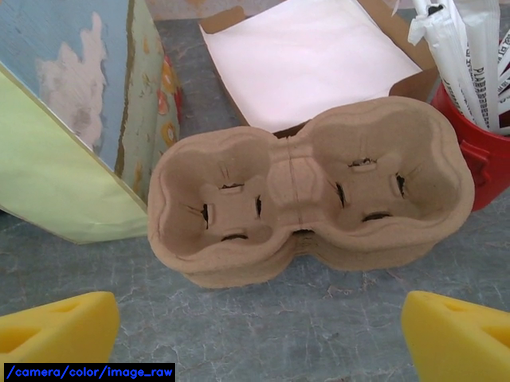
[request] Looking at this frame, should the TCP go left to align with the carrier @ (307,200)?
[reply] no
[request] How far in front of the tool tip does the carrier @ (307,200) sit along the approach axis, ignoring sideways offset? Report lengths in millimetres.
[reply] about 110 mm
